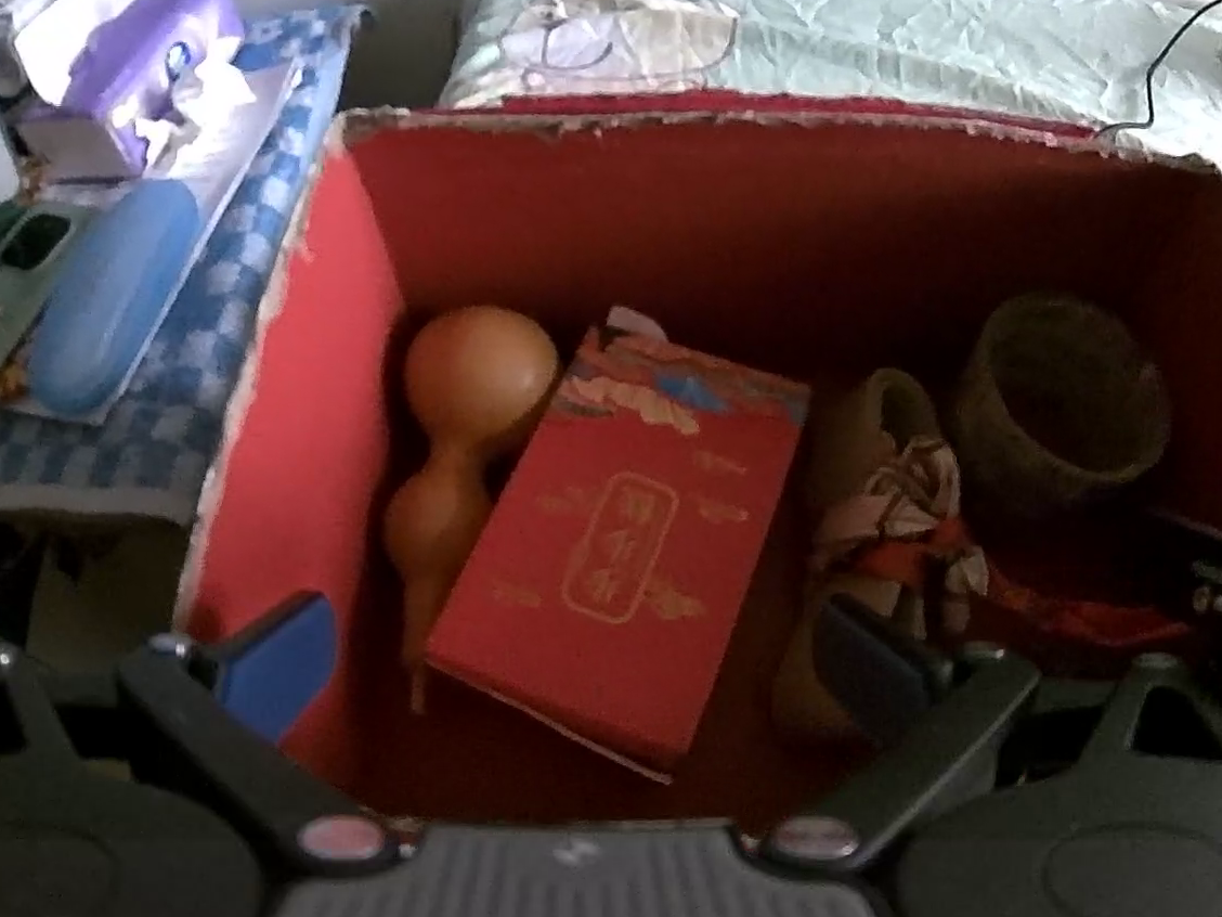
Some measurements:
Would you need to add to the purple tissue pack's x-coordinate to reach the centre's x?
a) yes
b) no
a)
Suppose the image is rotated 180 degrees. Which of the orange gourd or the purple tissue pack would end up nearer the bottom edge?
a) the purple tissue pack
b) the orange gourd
a)
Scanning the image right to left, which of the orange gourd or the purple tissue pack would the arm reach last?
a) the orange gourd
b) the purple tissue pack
b)
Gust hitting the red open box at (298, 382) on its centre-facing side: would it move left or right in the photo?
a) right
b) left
b)
